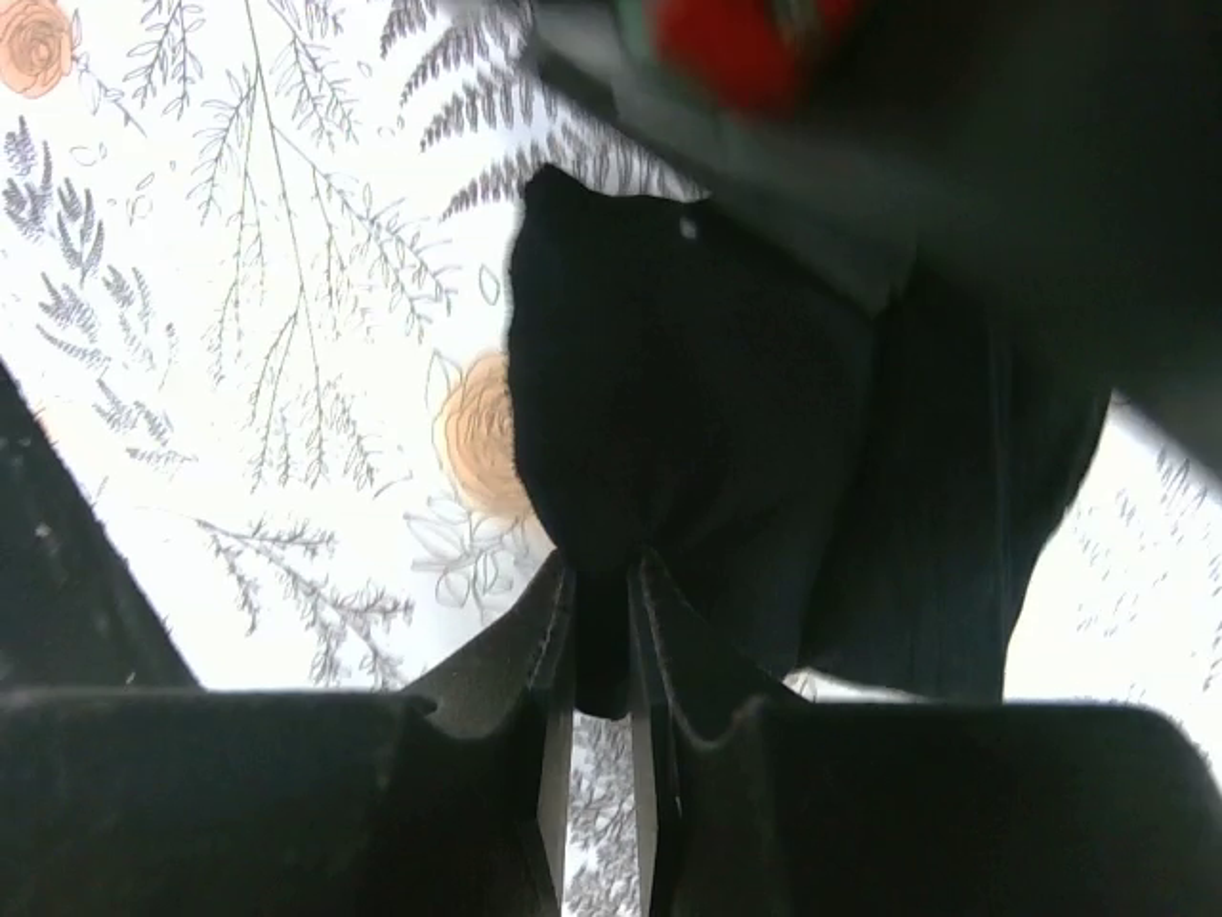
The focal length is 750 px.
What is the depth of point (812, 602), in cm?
14.3
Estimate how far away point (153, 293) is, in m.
0.199
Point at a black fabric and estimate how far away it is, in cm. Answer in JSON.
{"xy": [842, 482], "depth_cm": 14.0}
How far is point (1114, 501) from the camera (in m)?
0.152
